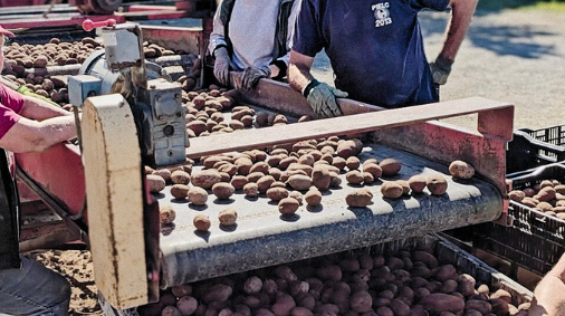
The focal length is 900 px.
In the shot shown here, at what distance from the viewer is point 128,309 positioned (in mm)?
3233

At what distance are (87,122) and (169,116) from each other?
0.25m

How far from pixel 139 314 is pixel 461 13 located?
2.33m

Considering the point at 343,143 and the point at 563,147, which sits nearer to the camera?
the point at 343,143

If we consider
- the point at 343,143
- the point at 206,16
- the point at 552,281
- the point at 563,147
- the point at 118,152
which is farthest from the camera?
the point at 206,16

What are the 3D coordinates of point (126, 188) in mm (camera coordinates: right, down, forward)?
(-459, 89, 2624)

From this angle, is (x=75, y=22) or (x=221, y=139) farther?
(x=75, y=22)

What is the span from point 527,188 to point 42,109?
7.90 feet

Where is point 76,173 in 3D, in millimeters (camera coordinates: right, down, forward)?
(-740, 56, 3187)

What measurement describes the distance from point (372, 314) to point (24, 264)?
4.45ft

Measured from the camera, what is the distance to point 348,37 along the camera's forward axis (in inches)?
175

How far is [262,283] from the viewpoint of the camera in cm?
350

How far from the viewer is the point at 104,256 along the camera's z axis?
2.72 meters

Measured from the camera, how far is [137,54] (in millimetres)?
2822

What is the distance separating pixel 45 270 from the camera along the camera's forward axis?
3566 mm

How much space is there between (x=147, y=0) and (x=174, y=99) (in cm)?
524

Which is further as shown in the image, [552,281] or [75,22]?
[75,22]

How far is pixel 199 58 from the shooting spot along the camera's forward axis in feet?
18.0

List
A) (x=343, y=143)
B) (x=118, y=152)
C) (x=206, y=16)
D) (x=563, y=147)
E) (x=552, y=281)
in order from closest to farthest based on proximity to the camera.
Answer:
(x=118, y=152) < (x=552, y=281) < (x=343, y=143) < (x=563, y=147) < (x=206, y=16)

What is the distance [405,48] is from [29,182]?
1921 millimetres

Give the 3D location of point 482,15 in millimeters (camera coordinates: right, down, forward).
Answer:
(4162, -2980, 18821)

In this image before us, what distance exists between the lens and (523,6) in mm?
20409

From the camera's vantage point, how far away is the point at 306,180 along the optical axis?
339cm
